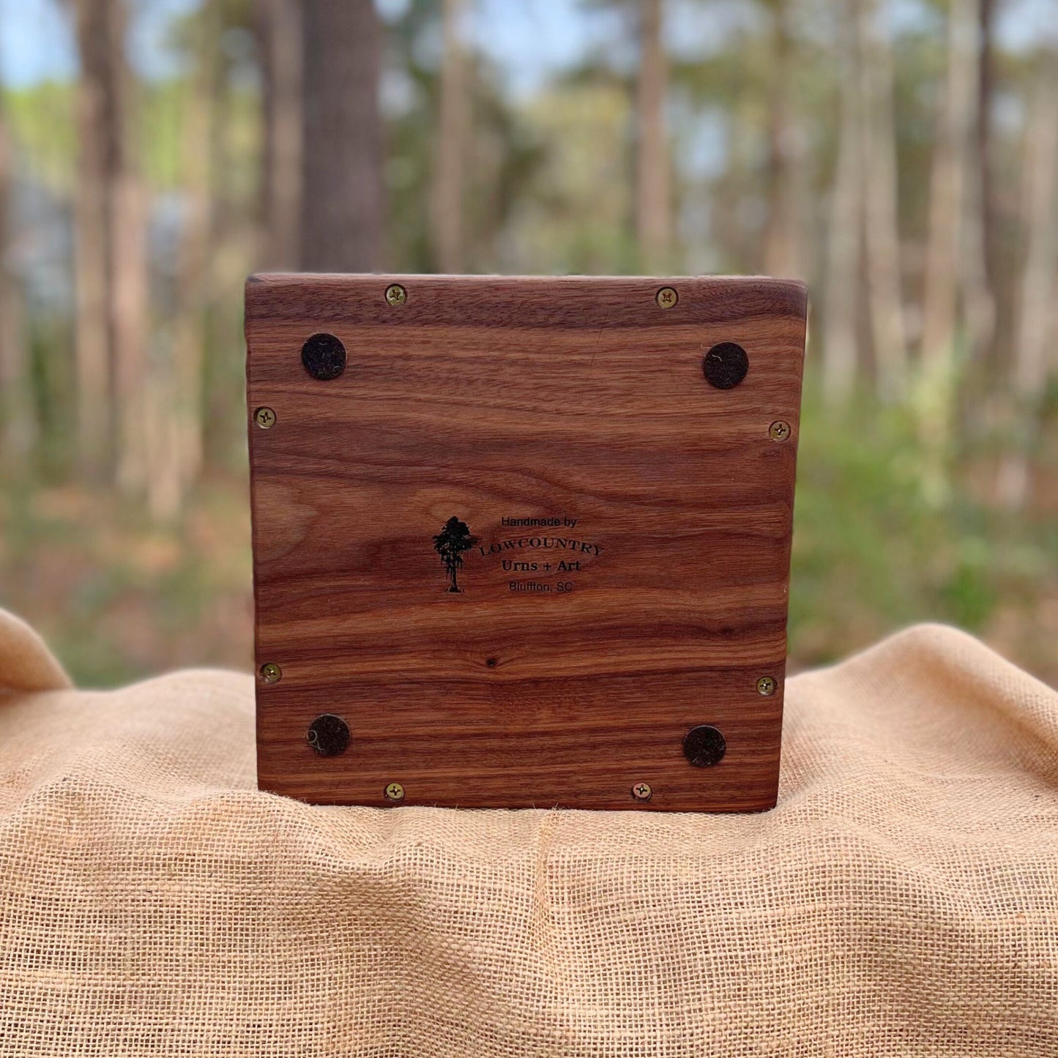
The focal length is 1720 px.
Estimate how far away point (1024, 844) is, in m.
0.561
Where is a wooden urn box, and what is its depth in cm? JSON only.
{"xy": [522, 537], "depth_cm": 57.7}
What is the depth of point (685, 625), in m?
0.584
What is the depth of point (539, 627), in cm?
58.1
